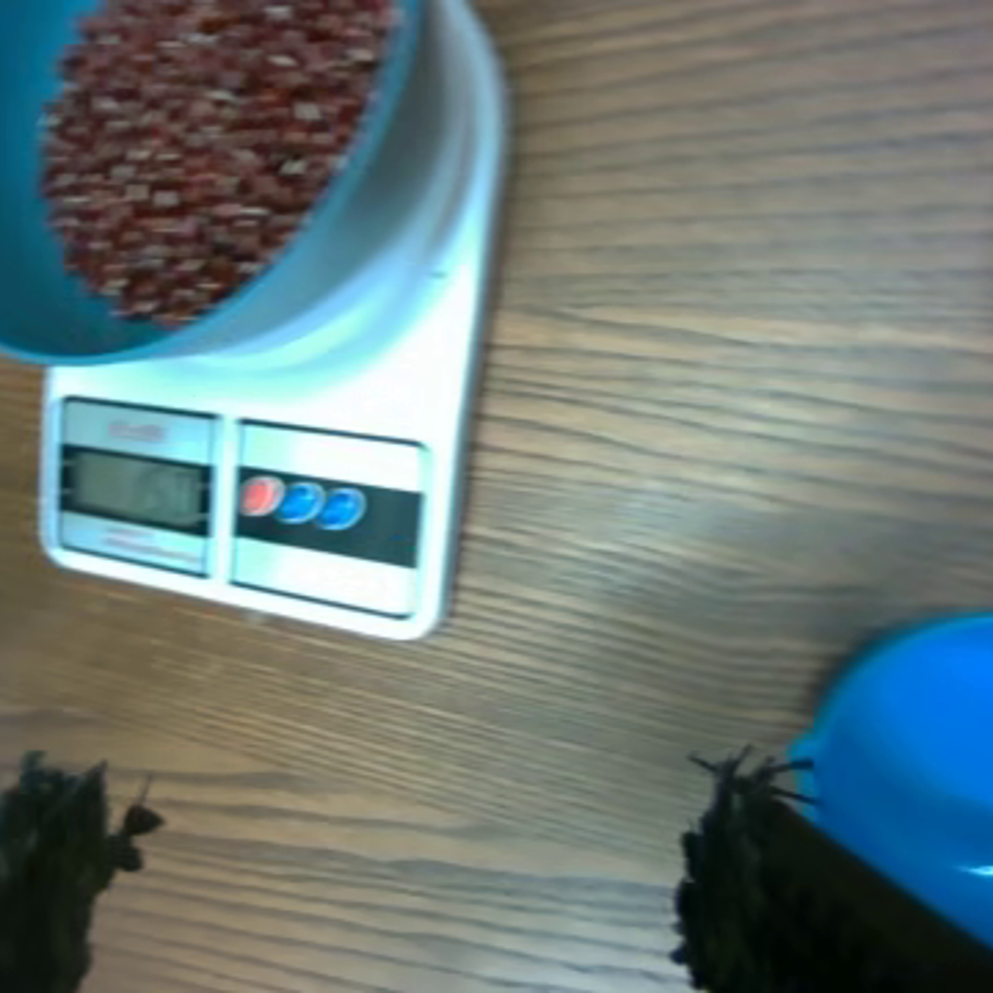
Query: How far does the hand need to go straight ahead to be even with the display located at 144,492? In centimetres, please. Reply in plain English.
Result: The gripper's remaining advance to be level with the display located at 144,492 is 21.0cm.
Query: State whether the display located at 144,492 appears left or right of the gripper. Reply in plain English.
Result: Horizontally, the display located at 144,492 is offset from the gripper to the left.
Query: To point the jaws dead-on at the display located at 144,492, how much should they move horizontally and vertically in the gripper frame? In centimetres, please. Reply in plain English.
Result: The alignment correction needed for the display located at 144,492 in the gripper frame is 9.3cm to the left and 5.7cm down.
